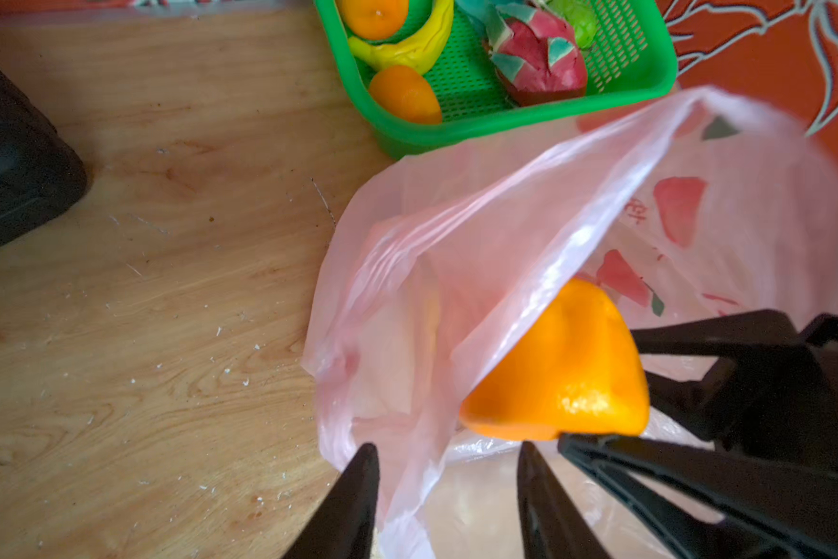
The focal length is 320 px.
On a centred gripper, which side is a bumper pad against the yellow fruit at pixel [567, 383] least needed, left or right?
left
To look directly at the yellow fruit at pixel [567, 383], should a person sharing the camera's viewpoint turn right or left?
right
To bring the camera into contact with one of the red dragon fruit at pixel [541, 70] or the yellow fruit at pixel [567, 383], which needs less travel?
the yellow fruit
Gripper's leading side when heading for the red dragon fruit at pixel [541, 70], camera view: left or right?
right
